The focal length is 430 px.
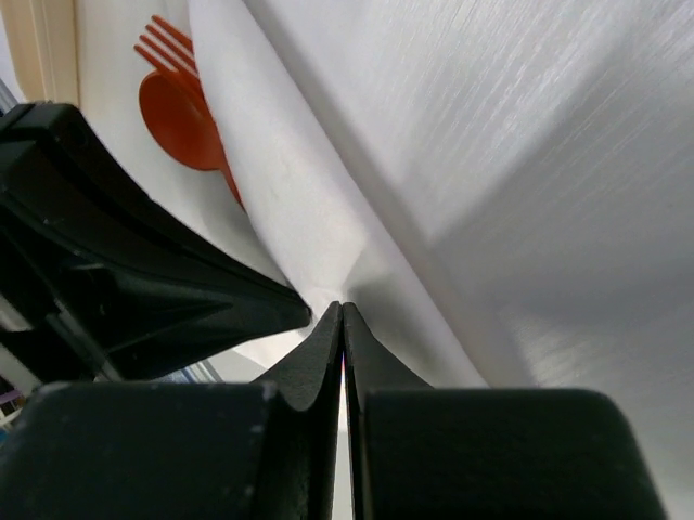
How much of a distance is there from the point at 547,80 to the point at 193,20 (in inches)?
4.39

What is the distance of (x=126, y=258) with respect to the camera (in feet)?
0.462

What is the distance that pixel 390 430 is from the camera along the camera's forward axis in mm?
32

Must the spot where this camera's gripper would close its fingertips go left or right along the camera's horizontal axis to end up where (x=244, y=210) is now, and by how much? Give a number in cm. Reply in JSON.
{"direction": "left", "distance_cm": 4.4}

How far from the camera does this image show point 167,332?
0.576 ft

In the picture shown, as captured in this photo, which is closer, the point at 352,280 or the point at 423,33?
the point at 423,33

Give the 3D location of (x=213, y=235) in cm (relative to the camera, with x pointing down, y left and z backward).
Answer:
(-1.3, 7.4, -23.2)

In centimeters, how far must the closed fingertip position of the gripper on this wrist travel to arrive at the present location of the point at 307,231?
3.1

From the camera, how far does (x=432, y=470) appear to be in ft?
0.097

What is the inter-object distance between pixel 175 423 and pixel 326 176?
0.111 metres

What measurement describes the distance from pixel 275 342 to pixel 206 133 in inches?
4.29

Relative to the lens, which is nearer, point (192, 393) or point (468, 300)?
point (192, 393)

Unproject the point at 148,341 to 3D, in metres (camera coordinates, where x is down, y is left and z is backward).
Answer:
(0.034, 0.084, -0.177)

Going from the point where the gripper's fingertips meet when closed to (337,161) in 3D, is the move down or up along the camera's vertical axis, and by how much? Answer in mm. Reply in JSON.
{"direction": "up", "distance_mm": 49}

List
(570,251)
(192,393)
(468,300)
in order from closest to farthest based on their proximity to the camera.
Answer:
(192,393), (570,251), (468,300)

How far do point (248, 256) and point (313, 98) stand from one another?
10.1 cm

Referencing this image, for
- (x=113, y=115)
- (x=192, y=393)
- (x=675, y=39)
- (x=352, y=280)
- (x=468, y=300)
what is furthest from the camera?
(x=113, y=115)

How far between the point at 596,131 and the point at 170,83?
149 millimetres

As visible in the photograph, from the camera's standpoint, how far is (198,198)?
225 millimetres

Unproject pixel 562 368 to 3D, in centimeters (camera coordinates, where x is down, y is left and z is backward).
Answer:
(2.9, -5.7, -11.3)

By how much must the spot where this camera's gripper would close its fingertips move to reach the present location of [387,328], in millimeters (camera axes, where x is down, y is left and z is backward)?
(7, -17, -1)

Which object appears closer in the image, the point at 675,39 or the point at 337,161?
the point at 675,39

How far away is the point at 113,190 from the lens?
149 millimetres

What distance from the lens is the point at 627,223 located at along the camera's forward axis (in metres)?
0.087

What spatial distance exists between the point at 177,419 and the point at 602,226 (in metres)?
0.092

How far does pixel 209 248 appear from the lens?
0.560 feet

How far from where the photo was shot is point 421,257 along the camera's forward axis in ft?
0.433
